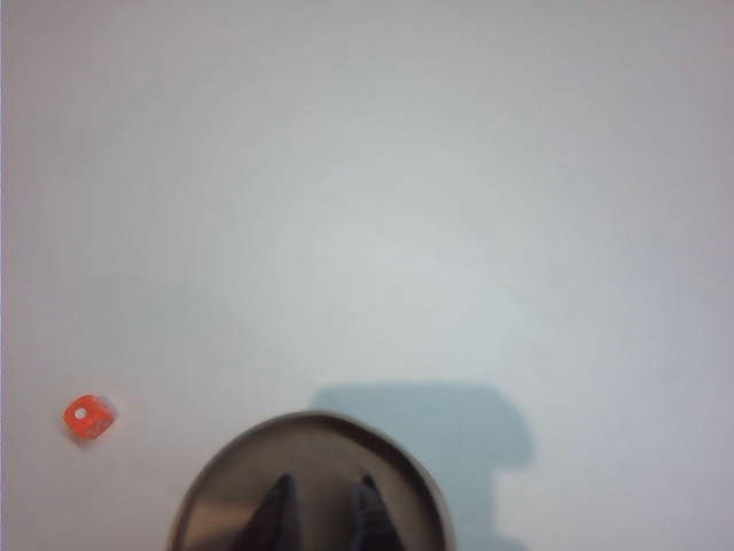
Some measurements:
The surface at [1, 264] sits 22.7 cm from the camera.
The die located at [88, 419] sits 18.7 cm from the camera.
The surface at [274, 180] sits 24.4 cm from the camera.
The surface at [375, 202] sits 23.8 cm from the camera.
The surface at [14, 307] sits 21.9 cm from the camera.
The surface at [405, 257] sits 22.6 cm from the camera.
